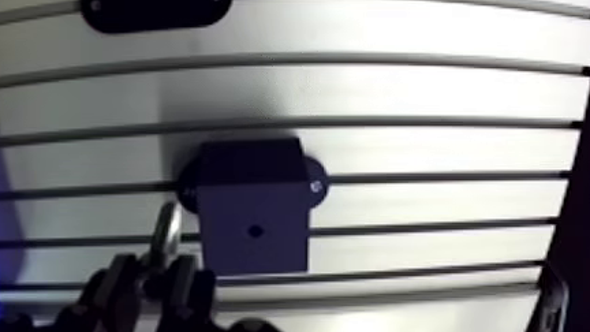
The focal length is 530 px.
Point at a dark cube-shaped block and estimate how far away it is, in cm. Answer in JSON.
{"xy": [253, 179], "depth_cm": 34.0}
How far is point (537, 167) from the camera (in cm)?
41.0
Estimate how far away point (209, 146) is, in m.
0.385
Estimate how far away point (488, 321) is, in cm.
49.4
